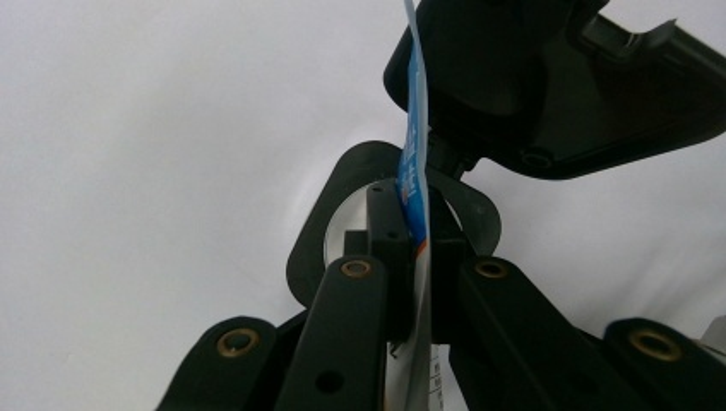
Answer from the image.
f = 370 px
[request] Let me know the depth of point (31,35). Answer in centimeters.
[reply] 20.7 centimeters
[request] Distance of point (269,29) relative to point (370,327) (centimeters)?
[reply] 20.5 centimeters
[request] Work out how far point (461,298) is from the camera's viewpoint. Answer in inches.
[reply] 2.9 inches
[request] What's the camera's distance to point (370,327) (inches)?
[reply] 2.4 inches
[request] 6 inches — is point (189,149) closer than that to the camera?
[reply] nope
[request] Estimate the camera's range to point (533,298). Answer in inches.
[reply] 2.7 inches
